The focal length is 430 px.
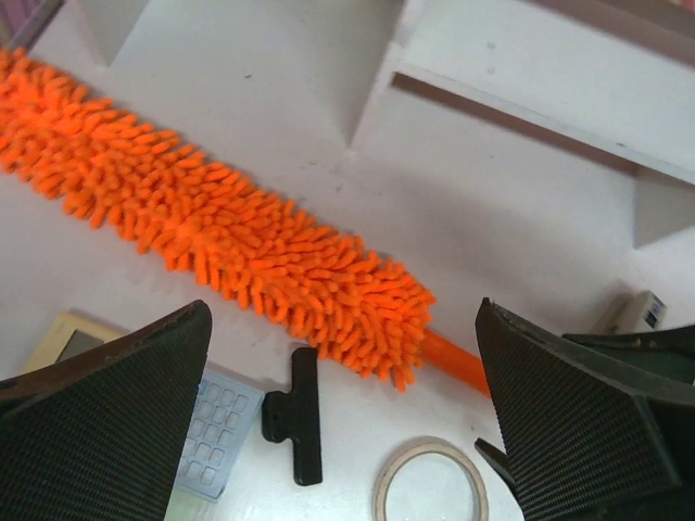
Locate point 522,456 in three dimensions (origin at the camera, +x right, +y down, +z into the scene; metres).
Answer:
(0.046, 0.051, 0.111)

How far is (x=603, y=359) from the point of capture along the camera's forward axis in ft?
0.307

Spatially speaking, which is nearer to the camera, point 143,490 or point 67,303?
point 143,490

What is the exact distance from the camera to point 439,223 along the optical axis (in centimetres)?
41.0

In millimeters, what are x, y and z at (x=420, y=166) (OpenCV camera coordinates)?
(73, -93, 426)

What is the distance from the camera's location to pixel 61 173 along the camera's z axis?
1.073 feet

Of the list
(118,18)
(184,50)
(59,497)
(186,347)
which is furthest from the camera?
(184,50)

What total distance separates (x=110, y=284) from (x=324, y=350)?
0.176 m

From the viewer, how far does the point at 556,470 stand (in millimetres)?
93

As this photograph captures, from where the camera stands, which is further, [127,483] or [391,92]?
[391,92]

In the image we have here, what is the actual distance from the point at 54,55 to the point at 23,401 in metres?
0.437

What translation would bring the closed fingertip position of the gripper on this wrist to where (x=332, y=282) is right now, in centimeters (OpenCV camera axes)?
(-1.0, -0.1, 17.7)

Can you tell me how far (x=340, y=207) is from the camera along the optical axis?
1.293 ft

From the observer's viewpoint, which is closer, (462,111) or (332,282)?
(332,282)

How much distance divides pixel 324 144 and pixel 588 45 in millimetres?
239

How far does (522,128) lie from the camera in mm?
468

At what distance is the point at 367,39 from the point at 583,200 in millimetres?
291

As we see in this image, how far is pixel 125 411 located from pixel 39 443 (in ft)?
0.085

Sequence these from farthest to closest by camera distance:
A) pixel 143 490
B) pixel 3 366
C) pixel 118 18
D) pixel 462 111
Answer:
1. pixel 462 111
2. pixel 118 18
3. pixel 3 366
4. pixel 143 490

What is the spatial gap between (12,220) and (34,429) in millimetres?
348

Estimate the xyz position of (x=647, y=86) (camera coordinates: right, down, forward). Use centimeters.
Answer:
(24.7, -14.3, 34.7)

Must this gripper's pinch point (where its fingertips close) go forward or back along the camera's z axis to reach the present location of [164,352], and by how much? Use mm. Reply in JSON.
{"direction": "back", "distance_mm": 37}

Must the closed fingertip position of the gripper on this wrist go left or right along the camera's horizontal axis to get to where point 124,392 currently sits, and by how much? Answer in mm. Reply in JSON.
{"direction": "left", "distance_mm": 47}

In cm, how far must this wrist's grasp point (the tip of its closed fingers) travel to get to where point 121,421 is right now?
7.7

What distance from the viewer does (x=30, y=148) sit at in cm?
32.4

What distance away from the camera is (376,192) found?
16.00 inches

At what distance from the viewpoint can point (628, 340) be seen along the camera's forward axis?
257mm
